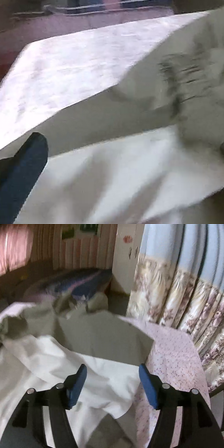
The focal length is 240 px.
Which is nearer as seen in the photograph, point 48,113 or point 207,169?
point 207,169

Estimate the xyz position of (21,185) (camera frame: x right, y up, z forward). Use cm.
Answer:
(-3.6, -3.0, 8.6)

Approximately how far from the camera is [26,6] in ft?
4.177

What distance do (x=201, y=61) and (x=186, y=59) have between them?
0.015 m

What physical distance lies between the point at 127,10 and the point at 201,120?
105.7 centimetres

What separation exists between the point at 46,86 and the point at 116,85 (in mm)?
123

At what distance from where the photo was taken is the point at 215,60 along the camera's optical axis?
0.188 meters

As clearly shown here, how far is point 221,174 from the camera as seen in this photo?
0.513 feet

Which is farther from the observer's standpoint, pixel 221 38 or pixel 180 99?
pixel 221 38

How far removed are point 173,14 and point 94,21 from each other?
1.350 feet

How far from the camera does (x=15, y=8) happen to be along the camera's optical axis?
1322mm

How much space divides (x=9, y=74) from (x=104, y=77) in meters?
0.209

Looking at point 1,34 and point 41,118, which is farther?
point 1,34

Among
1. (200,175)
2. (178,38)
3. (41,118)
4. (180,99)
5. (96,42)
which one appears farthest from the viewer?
(96,42)

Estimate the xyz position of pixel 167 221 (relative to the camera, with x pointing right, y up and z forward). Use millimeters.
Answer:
(45, -98, 190)

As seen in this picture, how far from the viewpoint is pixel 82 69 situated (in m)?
0.358

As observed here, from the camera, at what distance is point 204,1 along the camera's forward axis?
1.694 m

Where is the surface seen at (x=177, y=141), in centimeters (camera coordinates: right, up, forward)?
(4.6, -2.2, 16.5)

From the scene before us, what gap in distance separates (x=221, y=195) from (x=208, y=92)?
0.086 m

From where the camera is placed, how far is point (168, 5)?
1020 mm

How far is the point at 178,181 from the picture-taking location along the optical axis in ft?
0.518

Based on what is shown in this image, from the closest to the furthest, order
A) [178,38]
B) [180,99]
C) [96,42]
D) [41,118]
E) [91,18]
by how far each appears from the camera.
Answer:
[180,99], [178,38], [41,118], [96,42], [91,18]

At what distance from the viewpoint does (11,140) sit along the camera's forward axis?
307 mm
